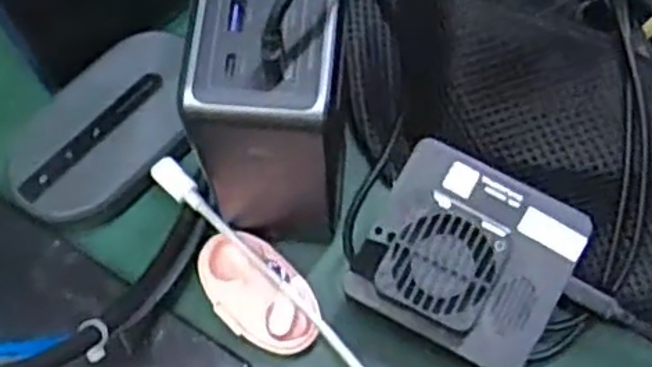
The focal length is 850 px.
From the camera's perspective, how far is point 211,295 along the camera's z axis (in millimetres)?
358

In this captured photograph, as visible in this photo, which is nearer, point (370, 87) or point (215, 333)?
point (215, 333)

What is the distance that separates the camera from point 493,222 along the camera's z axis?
33.0cm

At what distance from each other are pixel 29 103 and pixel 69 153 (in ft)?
0.14

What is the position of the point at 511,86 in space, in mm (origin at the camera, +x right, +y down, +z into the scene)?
(78, -41, 356)

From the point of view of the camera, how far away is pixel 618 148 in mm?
343

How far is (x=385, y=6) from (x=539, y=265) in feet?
0.49

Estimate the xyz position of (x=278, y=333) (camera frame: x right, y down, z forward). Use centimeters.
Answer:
(-1.9, 6.1, 34.7)

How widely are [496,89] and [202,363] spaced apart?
0.552 feet

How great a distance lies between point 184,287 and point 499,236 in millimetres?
134

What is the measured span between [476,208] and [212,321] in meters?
0.12

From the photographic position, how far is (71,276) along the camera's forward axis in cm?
37.1

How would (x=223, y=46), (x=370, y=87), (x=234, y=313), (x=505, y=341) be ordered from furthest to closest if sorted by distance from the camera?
(x=370, y=87) → (x=234, y=313) → (x=505, y=341) → (x=223, y=46)

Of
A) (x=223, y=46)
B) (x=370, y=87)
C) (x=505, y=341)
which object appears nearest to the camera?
(x=223, y=46)

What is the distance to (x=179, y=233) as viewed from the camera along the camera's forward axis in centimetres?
37.5

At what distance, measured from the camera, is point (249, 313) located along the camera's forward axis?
353mm

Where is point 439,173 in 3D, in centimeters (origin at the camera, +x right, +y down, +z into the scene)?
(4.5, -0.4, 33.6)

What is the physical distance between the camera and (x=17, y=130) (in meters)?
0.40

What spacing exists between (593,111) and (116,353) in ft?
0.73

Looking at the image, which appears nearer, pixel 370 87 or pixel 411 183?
pixel 411 183

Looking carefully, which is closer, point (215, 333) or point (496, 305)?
point (496, 305)

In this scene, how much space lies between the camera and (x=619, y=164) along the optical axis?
13.52 inches

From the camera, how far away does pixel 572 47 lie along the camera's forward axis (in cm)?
34.7
